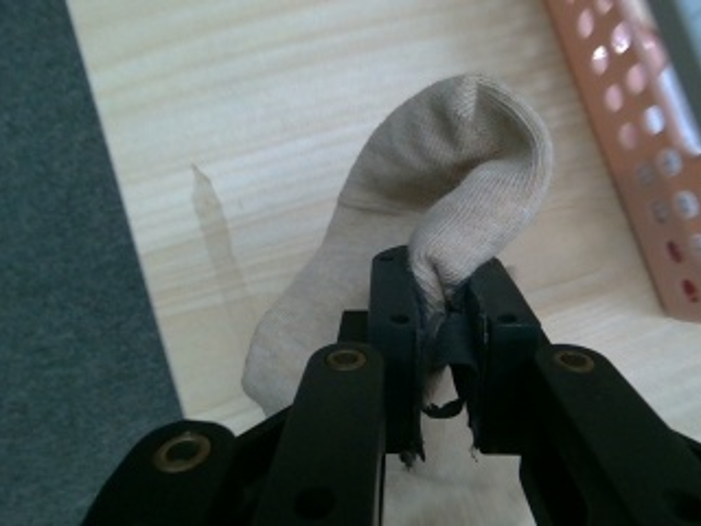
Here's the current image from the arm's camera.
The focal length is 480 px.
Would the spot at pixel (408, 446) be farther from the viewpoint than the spot at pixel (570, 40)?
Answer: No
please estimate depth for the spot at pixel (31, 75)
A rough figure will do.
Answer: 89 cm
Is the spot at pixel (244, 419) at less than 38 cm from the camera?
Answer: Yes
